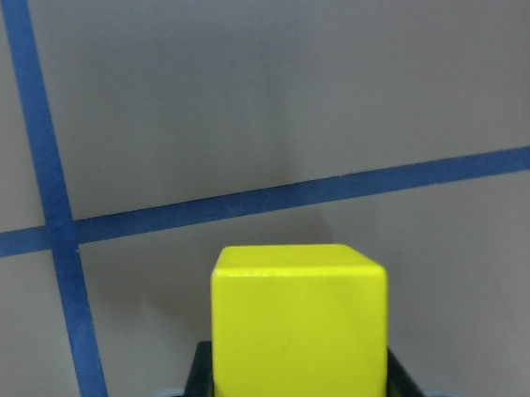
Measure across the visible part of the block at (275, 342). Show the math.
True size: about 5.0 cm
Opposite edges: (213, 344), (386, 340)
Size in pixels = sqrt((386 - 213)^2 + (344 - 340)^2) = 173 px
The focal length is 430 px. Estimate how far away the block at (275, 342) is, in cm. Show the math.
Depth = focal length * true size / size in pixels = 430 * 5.0 / 173 = 12.4 cm
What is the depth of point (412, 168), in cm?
18.5
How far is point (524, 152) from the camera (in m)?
0.189
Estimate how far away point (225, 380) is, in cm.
12.7
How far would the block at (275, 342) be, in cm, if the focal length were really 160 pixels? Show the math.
Depth = focal length * true size / size in pixels = 160 * 5.0 / 173 = 4.6 cm
